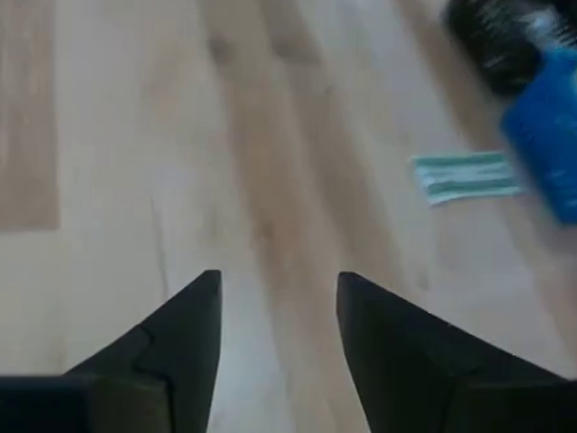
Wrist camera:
How far into the scene is pixel (x=551, y=233), counting from the camera?
=> ~30.5cm
Tell me which of pixel (x=369, y=394) and pixel (x=540, y=44) sits nearer to the lens.
=> pixel (x=369, y=394)
Pixel (x=394, y=55) vs pixel (x=132, y=148): is the first one farther from the camera? True or false?
=> true
What's the distance to pixel (x=439, y=250) from the camera position?
=> ~25.9cm
Pixel (x=439, y=13) and pixel (x=540, y=44): distance?
=> ~11.1cm
how far between pixel (x=551, y=233) and pixel (x=439, y=250)
=> ~10.0cm
depth from camera for pixel (x=439, y=13)
=> ~39.3cm
Pixel (x=132, y=148) is how far from pixel (x=394, y=55)?
=> ~22.3cm
